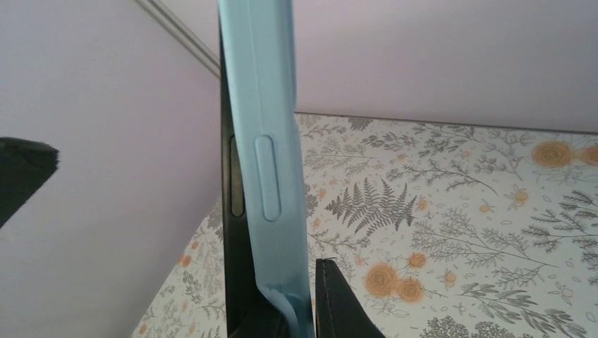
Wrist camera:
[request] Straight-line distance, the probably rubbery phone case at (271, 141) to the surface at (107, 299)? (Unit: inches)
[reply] 31.8 inches
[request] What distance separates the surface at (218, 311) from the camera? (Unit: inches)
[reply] 21.7 inches
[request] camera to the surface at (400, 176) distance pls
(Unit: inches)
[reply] 18.7 inches
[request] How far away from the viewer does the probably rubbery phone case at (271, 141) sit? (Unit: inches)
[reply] 2.3 inches
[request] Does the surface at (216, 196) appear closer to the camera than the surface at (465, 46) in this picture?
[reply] no
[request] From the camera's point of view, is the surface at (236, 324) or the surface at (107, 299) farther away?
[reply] the surface at (107, 299)
